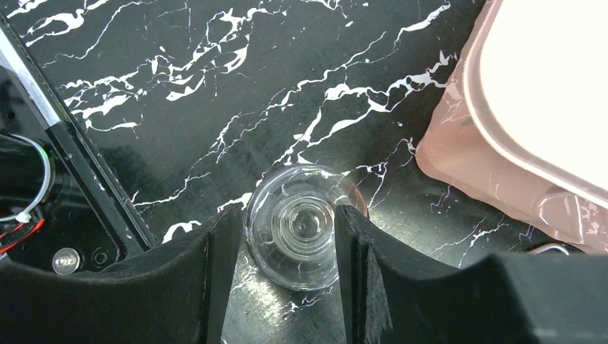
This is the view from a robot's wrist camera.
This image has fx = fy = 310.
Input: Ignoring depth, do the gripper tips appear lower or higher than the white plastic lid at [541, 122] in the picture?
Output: Lower
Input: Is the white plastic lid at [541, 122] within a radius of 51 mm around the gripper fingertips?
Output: No
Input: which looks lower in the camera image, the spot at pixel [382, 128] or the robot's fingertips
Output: The robot's fingertips
